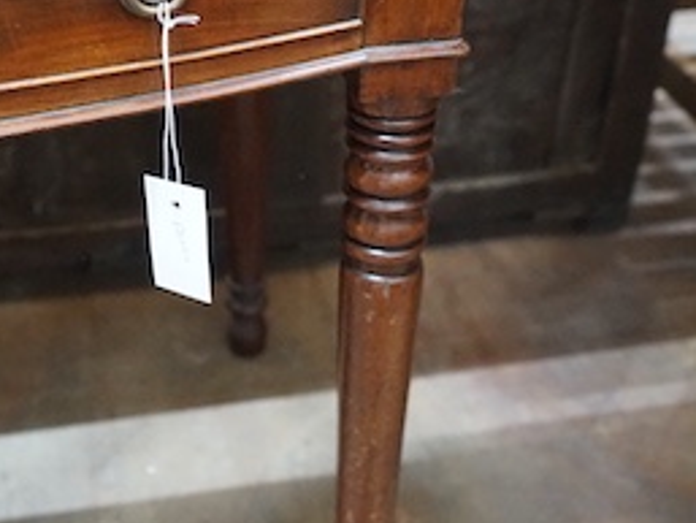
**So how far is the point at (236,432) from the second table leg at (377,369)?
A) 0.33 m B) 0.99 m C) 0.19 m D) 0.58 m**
D) 0.58 m

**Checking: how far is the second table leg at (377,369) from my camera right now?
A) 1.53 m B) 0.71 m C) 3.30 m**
A) 1.53 m

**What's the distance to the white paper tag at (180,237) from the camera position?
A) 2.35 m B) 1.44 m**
B) 1.44 m

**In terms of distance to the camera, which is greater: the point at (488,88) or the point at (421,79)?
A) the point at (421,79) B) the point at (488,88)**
B) the point at (488,88)

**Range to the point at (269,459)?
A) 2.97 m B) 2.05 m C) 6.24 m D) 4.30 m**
B) 2.05 m

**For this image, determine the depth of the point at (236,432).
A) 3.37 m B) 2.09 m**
B) 2.09 m

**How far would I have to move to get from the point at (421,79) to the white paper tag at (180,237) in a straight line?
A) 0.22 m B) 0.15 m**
A) 0.22 m

